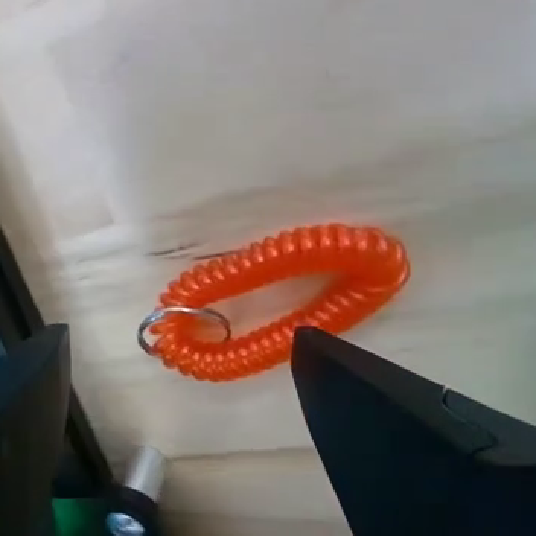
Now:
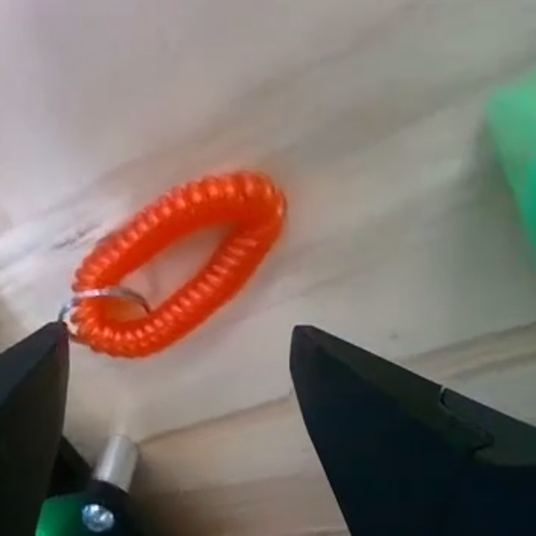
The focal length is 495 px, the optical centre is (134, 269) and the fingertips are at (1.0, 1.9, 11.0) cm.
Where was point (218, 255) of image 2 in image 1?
[322, 301]
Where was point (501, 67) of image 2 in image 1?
out of view
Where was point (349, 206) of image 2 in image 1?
[468, 284]
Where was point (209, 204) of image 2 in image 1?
[333, 252]
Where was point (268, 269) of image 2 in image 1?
[368, 326]
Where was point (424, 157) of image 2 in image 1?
out of view
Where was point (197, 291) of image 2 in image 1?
[290, 330]
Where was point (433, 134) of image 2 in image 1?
out of view
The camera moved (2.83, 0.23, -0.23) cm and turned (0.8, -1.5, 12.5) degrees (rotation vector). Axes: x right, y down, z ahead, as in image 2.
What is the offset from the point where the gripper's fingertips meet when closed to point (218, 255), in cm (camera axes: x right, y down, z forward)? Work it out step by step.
Same point in image 1: (322, 301)
Lens distortion: small
With the camera's turn undone = (322, 301) rotated by (-0.8, 1.5, -12.5) degrees = (340, 265)
Parallax in x = 340 - 218 = 122 px
Pixels from centre = 340 - 134 = 206 px
Depth = (focal length * move right - pixels from centre * move ahead) / parallax = (495 * 2.83 - 206 * (-0.23)) / 122 = (1400.85 - (-47.38)) / 122 = 1448.23 / 122 = 11.9 cm
Right of the camera = (x - centre x) * depth / focal length = (218 - 134) * 11.9 / 495 = 2.0 cm
Down from the camera = (y - centre y) * depth / focal length = (255 - 269) * 11.9 / 495 = -0.3 cm
Offset = (right, down, depth) - fingertips = (2.0, -0.3, 11.9) - (1.0, 1.9, 11.0) = (1.0, -2.2, 0.9) cm
Would the fingertips close on that exact spot? no
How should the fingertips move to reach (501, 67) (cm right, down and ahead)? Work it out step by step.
Same point in image 1: out of view, so can't triangulate
Estimated depth: about 9.1 cm
Right of the camera: about 6.9 cm
Down from the camera: about -3.8 cm
Offset = (right, down, depth) - fingertips = (6.9, -3.8, 9.1) - (1.0, 1.9, 11.0) = (5.9, -5.7, -1.9) cm
Would the fingertips close on that exact spot? no
